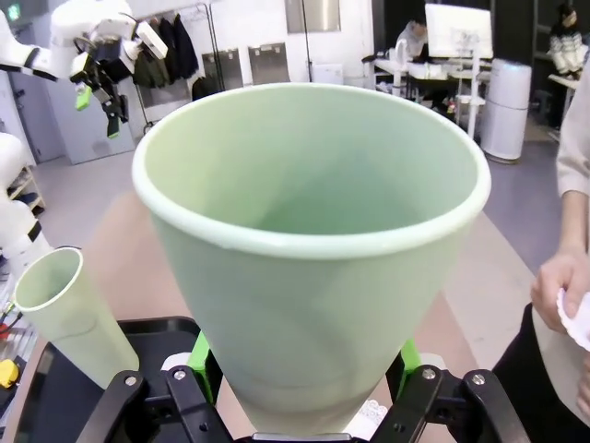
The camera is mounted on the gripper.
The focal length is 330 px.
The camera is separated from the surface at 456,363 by 317 mm.
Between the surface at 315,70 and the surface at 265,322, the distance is 3822 mm.
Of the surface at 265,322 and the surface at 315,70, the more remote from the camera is the surface at 315,70.
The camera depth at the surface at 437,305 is 386 mm.
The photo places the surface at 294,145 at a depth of 110 mm.
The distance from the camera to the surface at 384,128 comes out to 99 mm.
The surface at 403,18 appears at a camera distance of 3211 mm.
